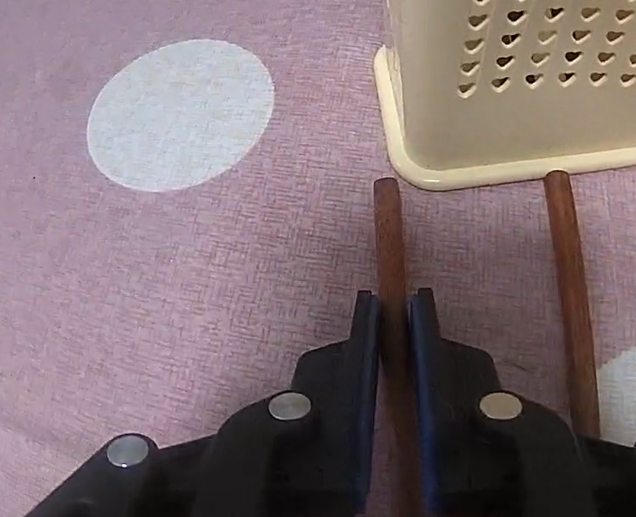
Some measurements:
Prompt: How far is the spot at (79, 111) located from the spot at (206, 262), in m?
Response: 0.087

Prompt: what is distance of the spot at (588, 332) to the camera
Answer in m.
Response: 0.122

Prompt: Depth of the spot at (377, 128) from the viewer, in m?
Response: 0.160

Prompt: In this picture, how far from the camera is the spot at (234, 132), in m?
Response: 0.166

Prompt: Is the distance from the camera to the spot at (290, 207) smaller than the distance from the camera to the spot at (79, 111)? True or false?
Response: True.

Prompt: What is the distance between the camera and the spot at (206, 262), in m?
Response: 0.147

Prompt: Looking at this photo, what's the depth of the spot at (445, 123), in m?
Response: 0.126

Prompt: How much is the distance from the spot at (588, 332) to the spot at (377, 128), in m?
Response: 0.088

